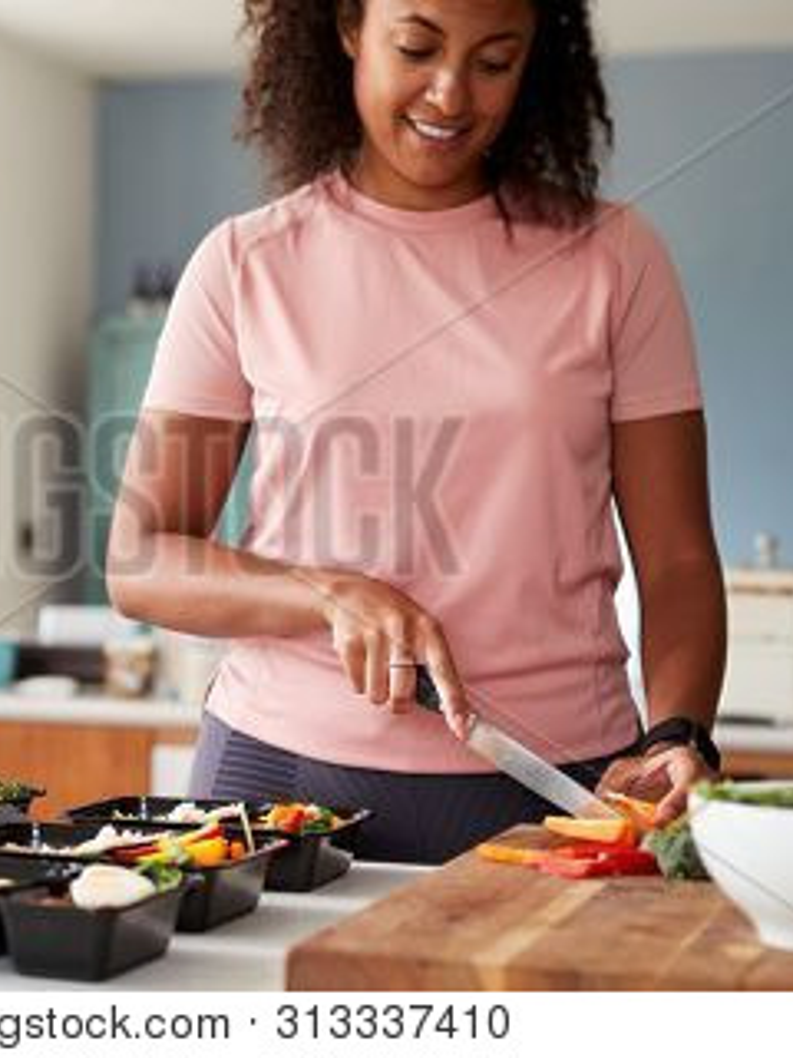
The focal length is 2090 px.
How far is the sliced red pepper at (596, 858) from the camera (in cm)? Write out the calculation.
Endpoints: (534, 862), (656, 862)
True size ~ 7.6 cm
Size in the image = 656 - 534 = 122 px
Depth = focal length * true size / size in the image = 2090 * 7.6 / 122 = 130.2 cm
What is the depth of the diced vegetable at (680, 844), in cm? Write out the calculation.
Endpoints: (677, 818), (700, 880)
True size ~ 4.0 cm
Size in the image = sqrt((700 - 677)**2 + (880 - 818)**2) = 66 px
Depth = focal length * true size / size in the image = 2090 * 4.0 / 66 = 126.7 cm
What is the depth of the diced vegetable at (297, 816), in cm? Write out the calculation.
Endpoints: (262, 820), (342, 820)
True size ~ 5.5 cm
Size in the image = 342 - 262 = 80 px
Depth = focal length * true size / size in the image = 2090 * 5.5 / 80 = 143.7 cm
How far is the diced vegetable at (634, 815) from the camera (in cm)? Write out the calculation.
Endpoints: (604, 799), (658, 815)
True size ~ 3.8 cm
Size in the image = sqrt((658 - 604)**2 + (815 - 799)**2) = 56 px
Depth = focal length * true size / size in the image = 2090 * 3.8 / 56 = 141.8 cm
